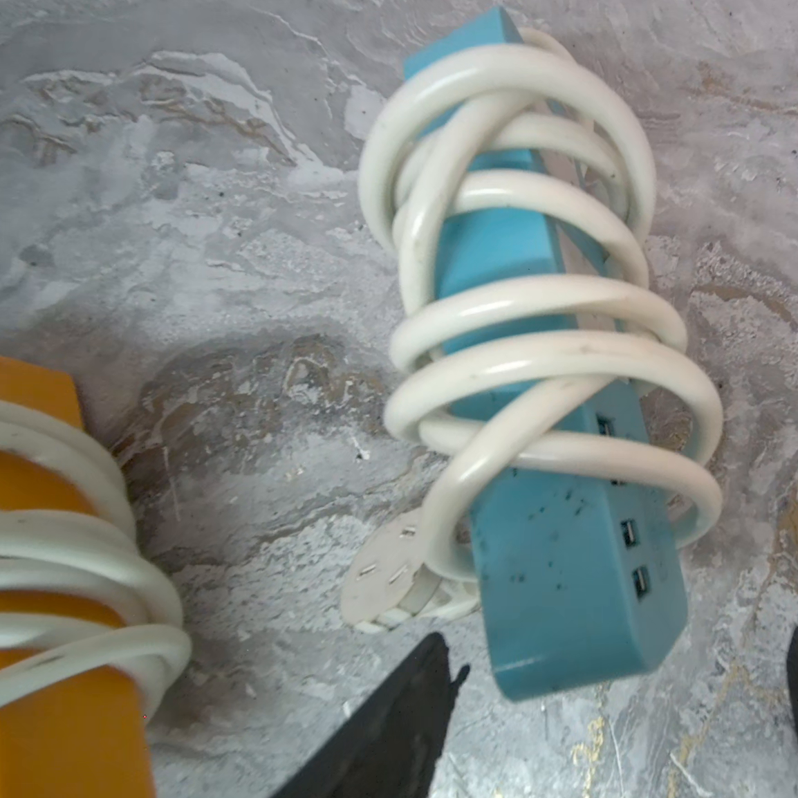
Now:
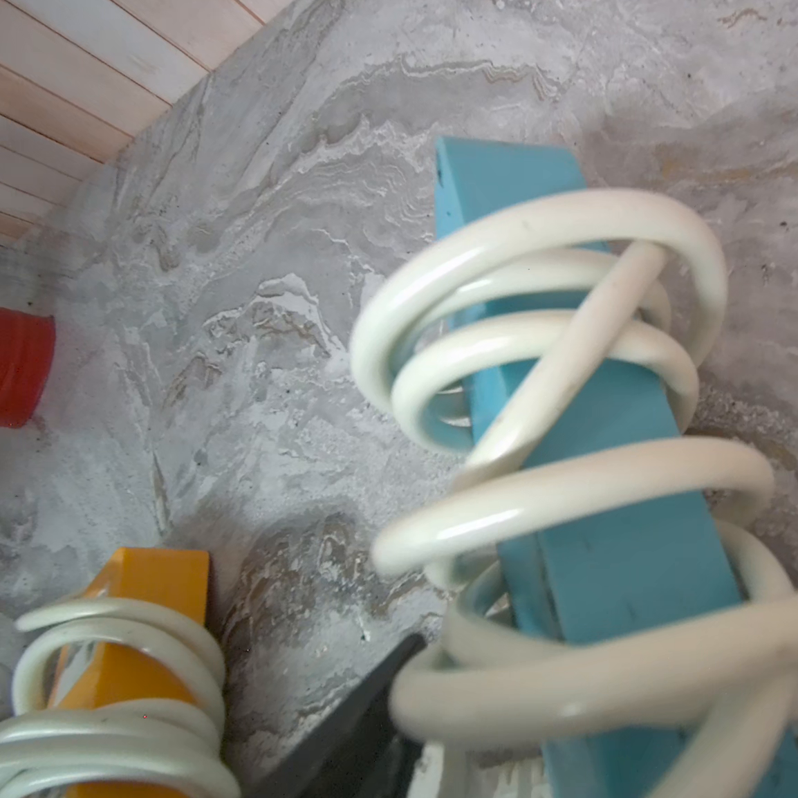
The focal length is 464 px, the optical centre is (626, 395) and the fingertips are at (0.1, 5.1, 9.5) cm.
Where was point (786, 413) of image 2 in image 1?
[786, 284]
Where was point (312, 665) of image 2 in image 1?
[280, 489]
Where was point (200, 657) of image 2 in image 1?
[110, 478]
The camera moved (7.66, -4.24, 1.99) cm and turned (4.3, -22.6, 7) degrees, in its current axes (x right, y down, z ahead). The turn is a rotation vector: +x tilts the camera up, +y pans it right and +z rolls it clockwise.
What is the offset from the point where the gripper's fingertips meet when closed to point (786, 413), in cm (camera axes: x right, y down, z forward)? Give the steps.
Same point in image 1: (786, 284)
Lens distortion: small
Without the rotation = (786, 284) rotated by (-4.3, 22.6, -7) degrees = (1013, 262)
Disparity in x = 1013 - 786 = 227 px
Pixels from centre = 1013 - 626 = 387 px
Depth = (focal length * move right - pixels from centre * move ahead) / disparity = (464 * 7.66 - 387 * 1.99) / 227 = (3554.24 - 770.13) / 227 = 2784.11 / 227 = 12.3 cm
Right of the camera = (x - centre x) * depth / focal length = (786 - 626) * 12.3 / 464 = 4.2 cm
Down from the camera = (y - centre y) * depth / focal length = (413 - 395) * 12.3 / 464 = 0.5 cm
From the fingertips = (right, down, depth) - fingertips = (4.2, 0.5, 12.3) - (0.1, 5.1, 9.5) = (4.1, -4.6, 2.8) cm
Between the fingers? no
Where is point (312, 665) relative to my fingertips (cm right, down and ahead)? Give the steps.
Same point in image 1: (280, 489)
Lens distortion: small
Without the rotation = (280, 489) rotated by (-4.3, 22.6, -7) degrees = (518, 532)
Disparity in x = 518 - 312 = 206 px
Pixels from centre = 518 - 626 = -108 px
Depth = (focal length * move right - pixels from centre * move ahead) / disparity = (464 * 7.66 - (-108) * 1.99) / 206 = (3554.24 - (-214.92)) / 206 = 3769.16 / 206 = 18.3 cm
Right of the camera ≈ -12.3 cm
Down from the camera ≈ 9.9 cm
From the fingertips = (right, down, depth) - fingertips = (-12.3, 9.9, 18.3) - (0.1, 5.1, 9.5) = (-12.4, 4.8, 8.8) cm
Between the fingers? no
